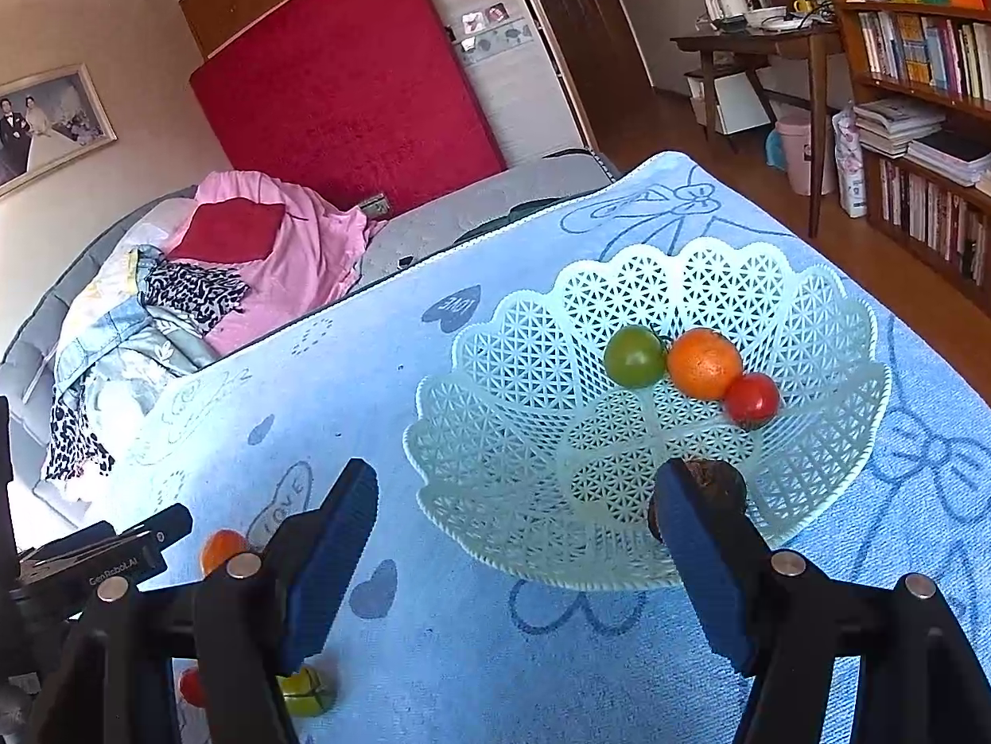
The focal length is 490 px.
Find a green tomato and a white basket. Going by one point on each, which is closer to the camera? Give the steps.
Green tomato: at (635, 356), depth: about 25.5 cm
White basket: at (518, 506), depth: about 21.3 cm
Comparison: 21.3 < 25.5
Answer: white basket
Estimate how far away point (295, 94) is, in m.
2.73
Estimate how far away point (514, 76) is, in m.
2.98
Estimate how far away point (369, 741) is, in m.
0.16
